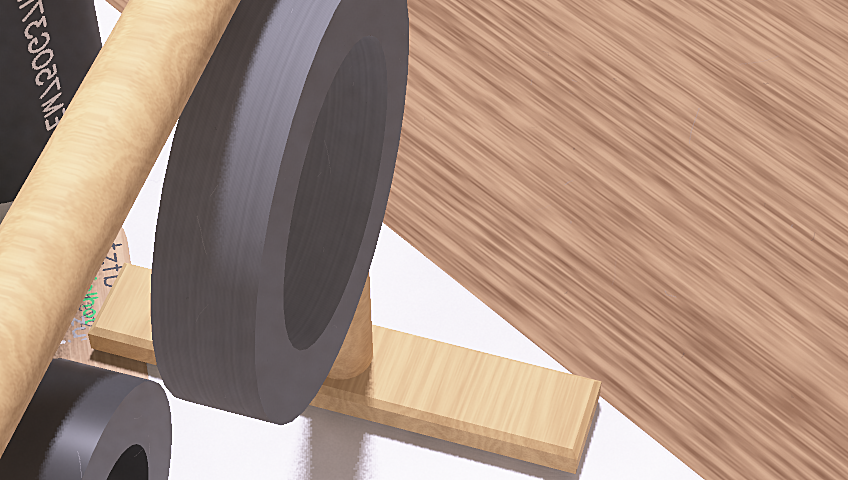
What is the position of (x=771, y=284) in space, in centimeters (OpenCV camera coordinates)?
(26.2, 3.4, 149.5)

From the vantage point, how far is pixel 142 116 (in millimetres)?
376

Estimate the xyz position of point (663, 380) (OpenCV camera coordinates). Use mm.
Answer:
(174, 102, 1441)

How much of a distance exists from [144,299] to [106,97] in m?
0.265

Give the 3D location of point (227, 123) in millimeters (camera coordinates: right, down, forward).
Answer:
(-41, -24, 416)

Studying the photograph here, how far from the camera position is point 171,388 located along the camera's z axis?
17.78 inches

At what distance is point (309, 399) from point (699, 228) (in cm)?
107.0

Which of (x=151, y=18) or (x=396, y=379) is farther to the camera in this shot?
(x=396, y=379)

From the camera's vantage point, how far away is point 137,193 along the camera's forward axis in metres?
0.377

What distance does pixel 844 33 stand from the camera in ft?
5.444

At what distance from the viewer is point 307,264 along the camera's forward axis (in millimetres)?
502

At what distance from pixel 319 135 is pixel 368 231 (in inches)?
1.09

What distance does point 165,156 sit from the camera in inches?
27.13

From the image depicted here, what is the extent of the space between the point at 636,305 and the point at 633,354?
0.045 meters

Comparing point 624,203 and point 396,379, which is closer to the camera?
point 396,379

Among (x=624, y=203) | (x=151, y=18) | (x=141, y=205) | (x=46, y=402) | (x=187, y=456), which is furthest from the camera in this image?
(x=624, y=203)

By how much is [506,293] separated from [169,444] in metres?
1.095

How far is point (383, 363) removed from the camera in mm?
619

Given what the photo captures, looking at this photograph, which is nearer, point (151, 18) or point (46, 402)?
point (46, 402)

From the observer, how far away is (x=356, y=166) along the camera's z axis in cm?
50.5

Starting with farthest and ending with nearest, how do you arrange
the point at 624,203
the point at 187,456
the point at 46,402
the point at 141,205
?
the point at 624,203 > the point at 141,205 > the point at 187,456 > the point at 46,402

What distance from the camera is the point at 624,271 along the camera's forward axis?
1503mm

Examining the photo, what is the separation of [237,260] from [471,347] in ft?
0.751
